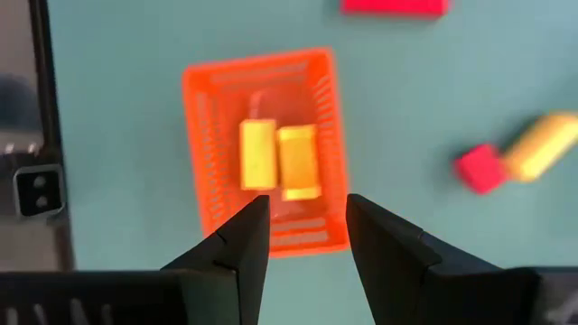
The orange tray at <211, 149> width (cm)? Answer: About 11.5 centimetres, judging by the image.
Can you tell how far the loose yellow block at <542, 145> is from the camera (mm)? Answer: I'd estimate 242 millimetres.
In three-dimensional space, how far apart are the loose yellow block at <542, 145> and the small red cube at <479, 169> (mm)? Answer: I'd say 52 millimetres.
